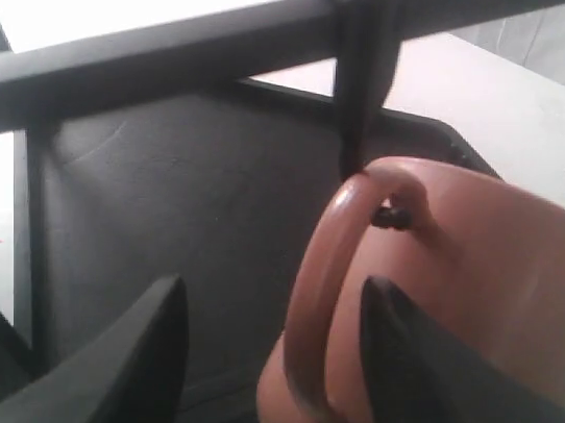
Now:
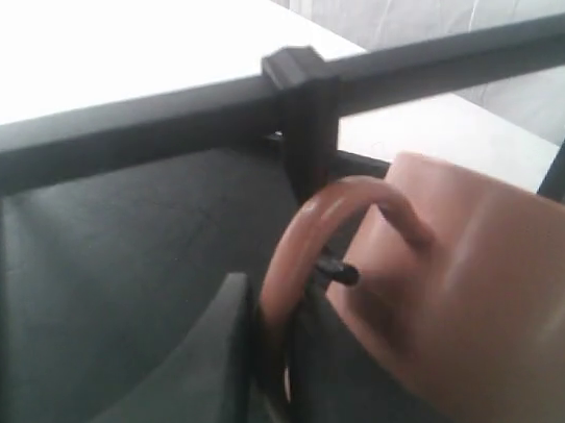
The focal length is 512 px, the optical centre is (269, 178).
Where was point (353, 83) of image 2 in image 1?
out of view
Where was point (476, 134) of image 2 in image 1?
[522, 96]
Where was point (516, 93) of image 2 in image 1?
[564, 53]
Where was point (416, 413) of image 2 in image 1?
on the gripper
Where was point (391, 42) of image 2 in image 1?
hidden
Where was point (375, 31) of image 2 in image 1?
out of view
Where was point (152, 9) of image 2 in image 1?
out of view
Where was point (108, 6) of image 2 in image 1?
out of view
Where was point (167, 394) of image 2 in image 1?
on the gripper
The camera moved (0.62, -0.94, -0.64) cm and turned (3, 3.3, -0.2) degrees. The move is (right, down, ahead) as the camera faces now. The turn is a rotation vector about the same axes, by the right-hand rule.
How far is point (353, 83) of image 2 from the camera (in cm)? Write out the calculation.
Same point in image 1: out of view, so can't triangulate
Estimated depth ≈ 10.9 cm
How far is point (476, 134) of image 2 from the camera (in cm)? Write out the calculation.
Same point in image 1: (522, 96)
Lens distortion: small
Corrected for the turn = (522, 96) rotated by (-3, -3.3, 0.2) degrees = (485, 126)
Shift in x = 485 - 476 = 9 px, too small to triangulate
Estimated depth ≈ 62.7 cm
